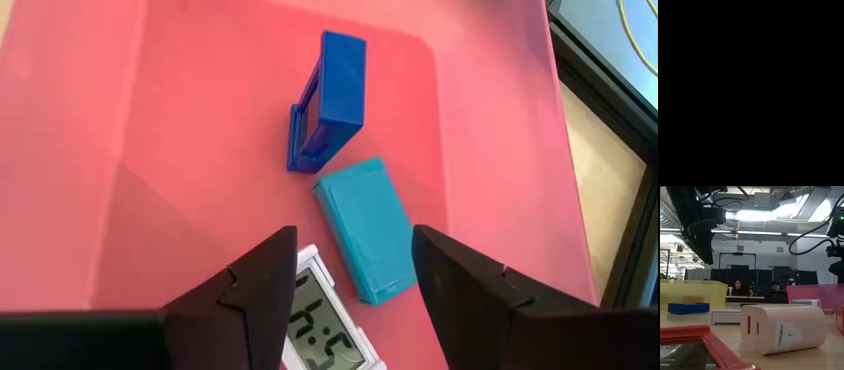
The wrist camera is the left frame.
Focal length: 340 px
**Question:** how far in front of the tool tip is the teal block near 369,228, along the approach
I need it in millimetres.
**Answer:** 39mm.

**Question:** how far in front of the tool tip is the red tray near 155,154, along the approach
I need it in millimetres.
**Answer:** 49mm.

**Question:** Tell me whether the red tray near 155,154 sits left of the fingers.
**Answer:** Yep.

